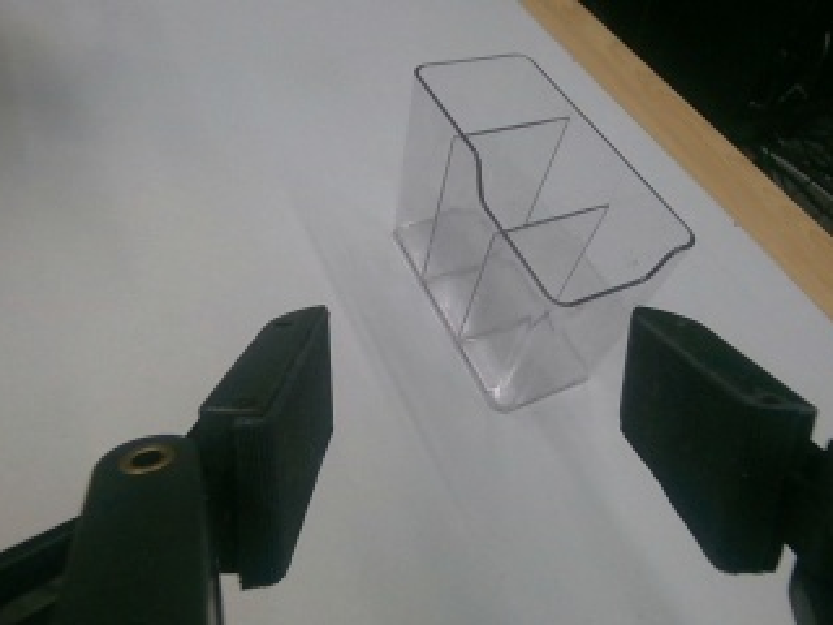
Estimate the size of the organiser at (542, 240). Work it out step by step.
Actual size ≈ 13.7 cm
Edges: (409, 119), (615, 343)
Apparent size = √((615 - 409)² + (343 - 119)²) = 304 px
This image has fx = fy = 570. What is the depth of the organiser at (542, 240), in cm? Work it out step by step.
Distance from the camera = focal length × actual size / apparent size = 570 × 13.7 / 304 = 25.7 cm
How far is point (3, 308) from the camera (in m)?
0.255
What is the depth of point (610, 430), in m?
0.272
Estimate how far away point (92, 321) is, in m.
0.260
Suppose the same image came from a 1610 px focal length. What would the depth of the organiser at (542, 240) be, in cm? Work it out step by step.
Distance from the camera = focal length × actual size / apparent size = 1610 × 13.7 / 304 = 72.6 cm
